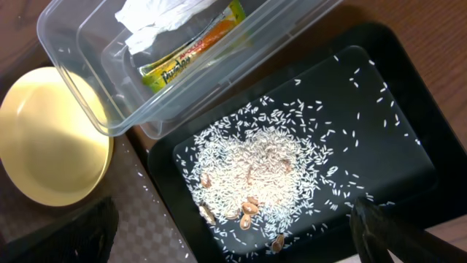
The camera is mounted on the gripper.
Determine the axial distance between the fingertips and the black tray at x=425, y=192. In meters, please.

approx. 0.116 meters

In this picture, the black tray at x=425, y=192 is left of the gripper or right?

right

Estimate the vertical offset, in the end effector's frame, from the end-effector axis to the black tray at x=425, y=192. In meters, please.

down 0.082 meters

